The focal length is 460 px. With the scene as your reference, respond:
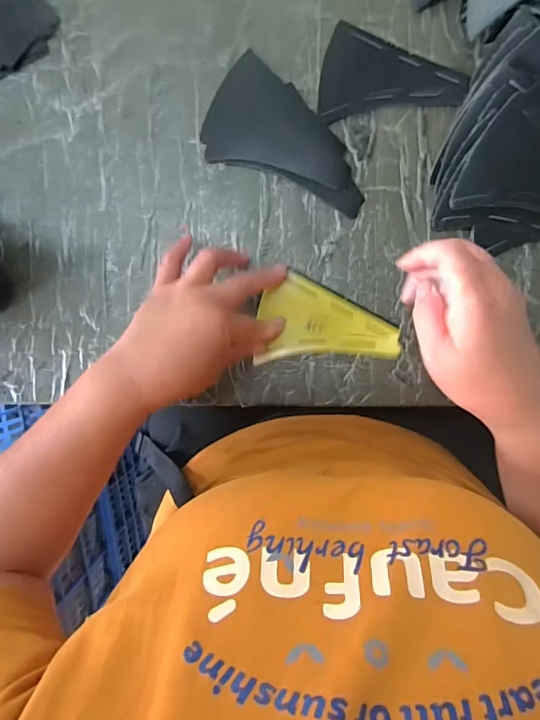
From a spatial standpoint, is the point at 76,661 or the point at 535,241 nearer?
the point at 76,661

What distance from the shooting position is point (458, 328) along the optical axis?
0.284m

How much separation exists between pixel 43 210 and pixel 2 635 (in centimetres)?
34.1

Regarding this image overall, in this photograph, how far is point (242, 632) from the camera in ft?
0.735

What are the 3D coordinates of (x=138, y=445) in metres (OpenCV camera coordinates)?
(-0.152, 0.098, 0.531)

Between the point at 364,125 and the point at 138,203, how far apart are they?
0.211 m

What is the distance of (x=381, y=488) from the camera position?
0.967 ft

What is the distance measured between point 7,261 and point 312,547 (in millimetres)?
373

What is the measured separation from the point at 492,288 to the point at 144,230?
0.294 m

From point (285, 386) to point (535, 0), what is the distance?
13.82 inches

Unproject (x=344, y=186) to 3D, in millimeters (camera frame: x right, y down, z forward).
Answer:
(65, -151, 399)

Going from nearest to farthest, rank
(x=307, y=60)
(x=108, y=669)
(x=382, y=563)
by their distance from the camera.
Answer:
(x=108, y=669) < (x=382, y=563) < (x=307, y=60)

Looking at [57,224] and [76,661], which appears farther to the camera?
[57,224]

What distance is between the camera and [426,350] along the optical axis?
0.304 meters

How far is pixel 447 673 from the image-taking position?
0.679 feet

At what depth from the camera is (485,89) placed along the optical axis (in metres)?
0.357

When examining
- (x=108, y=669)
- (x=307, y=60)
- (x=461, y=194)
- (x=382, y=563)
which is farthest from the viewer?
(x=307, y=60)

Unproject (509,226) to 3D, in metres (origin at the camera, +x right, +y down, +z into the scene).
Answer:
(0.196, -0.109, 0.376)

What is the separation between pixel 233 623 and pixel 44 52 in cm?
48.3

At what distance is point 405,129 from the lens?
39.4 centimetres

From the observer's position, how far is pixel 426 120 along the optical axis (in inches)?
15.42

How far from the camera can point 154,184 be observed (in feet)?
1.362
